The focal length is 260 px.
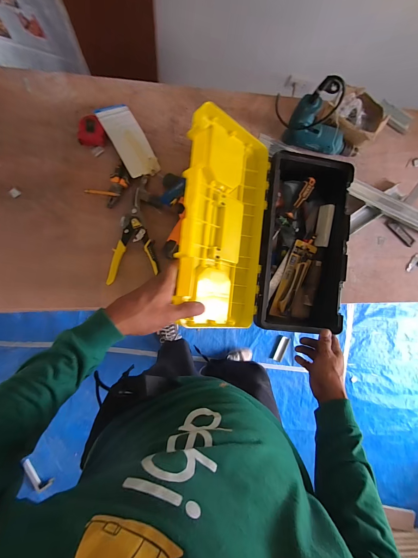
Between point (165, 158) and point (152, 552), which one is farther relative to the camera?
point (165, 158)

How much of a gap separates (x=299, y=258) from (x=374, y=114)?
1.454ft

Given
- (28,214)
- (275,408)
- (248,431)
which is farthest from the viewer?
(275,408)

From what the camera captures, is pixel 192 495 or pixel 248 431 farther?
pixel 248 431

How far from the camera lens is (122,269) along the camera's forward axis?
651mm

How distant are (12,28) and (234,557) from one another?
1414 mm

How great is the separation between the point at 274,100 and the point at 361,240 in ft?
1.531

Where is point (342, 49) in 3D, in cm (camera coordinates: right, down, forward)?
(80.3, -138.3, 156.5)

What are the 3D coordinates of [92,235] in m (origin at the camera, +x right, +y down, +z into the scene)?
(-0.283, -0.107, 0.633)

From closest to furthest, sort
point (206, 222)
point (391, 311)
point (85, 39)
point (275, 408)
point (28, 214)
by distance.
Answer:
point (206, 222) → point (28, 214) → point (275, 408) → point (85, 39) → point (391, 311)

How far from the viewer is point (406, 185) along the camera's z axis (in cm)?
77.9

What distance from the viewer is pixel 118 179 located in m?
0.646

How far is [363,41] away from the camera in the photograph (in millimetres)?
1477

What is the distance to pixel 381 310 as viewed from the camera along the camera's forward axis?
1.496 m

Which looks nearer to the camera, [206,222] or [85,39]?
[206,222]

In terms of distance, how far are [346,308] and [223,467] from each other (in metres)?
1.421

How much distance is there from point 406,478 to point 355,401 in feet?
1.611

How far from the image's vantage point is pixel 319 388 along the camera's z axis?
521 millimetres

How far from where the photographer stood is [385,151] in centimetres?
75.0

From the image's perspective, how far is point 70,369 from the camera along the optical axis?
335mm

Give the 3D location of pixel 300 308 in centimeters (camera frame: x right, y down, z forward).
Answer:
(23.8, 7.6, 67.5)

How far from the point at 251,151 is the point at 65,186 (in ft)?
1.500

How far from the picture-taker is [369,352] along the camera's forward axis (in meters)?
1.479
